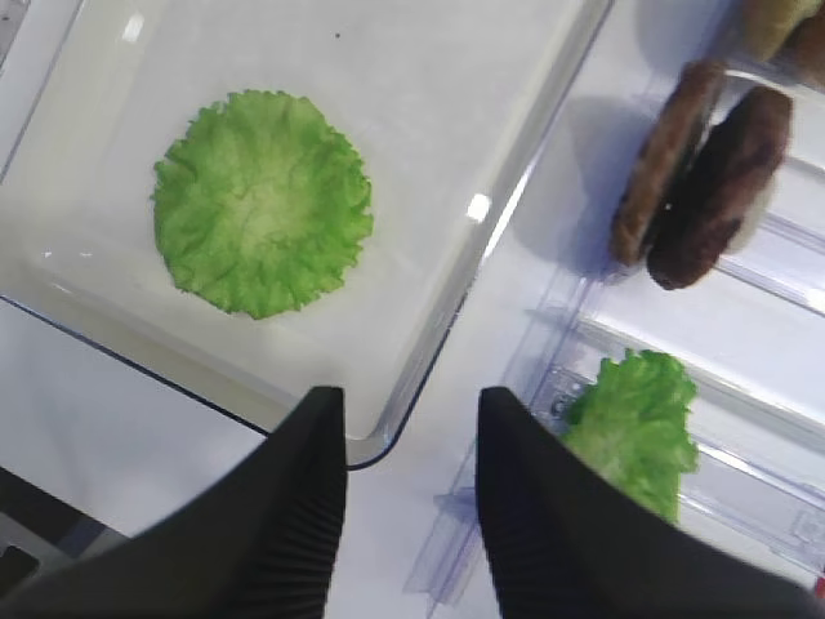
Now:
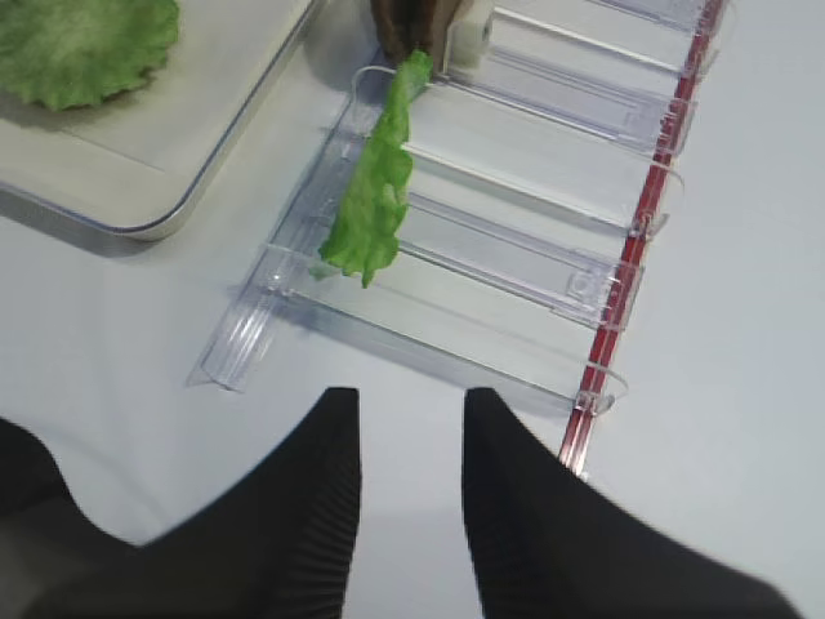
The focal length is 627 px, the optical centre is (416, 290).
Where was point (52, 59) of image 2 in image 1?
[242, 249]
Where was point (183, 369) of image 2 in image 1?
[400, 577]
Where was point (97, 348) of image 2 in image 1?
hidden
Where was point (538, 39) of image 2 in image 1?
[802, 186]
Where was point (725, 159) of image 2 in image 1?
out of view
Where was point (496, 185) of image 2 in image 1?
[726, 395]
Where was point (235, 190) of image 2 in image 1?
[436, 387]
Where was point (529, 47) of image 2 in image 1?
[789, 198]
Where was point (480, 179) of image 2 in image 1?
[707, 387]
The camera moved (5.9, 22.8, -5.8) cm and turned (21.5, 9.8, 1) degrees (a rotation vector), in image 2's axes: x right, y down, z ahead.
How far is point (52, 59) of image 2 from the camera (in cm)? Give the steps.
Same point in image 1: (242, 249)
Lens distortion: small
Corrected for the turn = (242, 249) rotated by (-21.5, -9.8, -1) degrees = (107, 502)
Parallax in y = 502 − 59 = 443 px
Pixels from centre = 502 − 290 = 212 px
Depth = (focal length × move down − pixels from centre × move ahead) ÷ parallax = (627 × 22.8 − 212 × (-5.8)) ÷ 443 = (14295.6 − (-1229.6)) ÷ 443 = 15525.2 ÷ 443 = 35.0 cm
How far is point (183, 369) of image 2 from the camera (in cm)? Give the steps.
Same point in image 1: (400, 577)
Lens distortion: small
Corrected for the turn = (400, 577) rotated by (-21.5, -9.8, -1) degrees = (276, 956)
Parallax in y = 956 − 369 = 587 px
Pixels from centre = 956 − 290 = 666 px
Depth = (focal length × move down − pixels from centre × move ahead) ÷ parallax = (627 × 22.8 − 666 × (-5.8)) ÷ 587 = (14295.6 − (-3862.8)) ÷ 587 = 18158.4 ÷ 587 = 30.9 cm
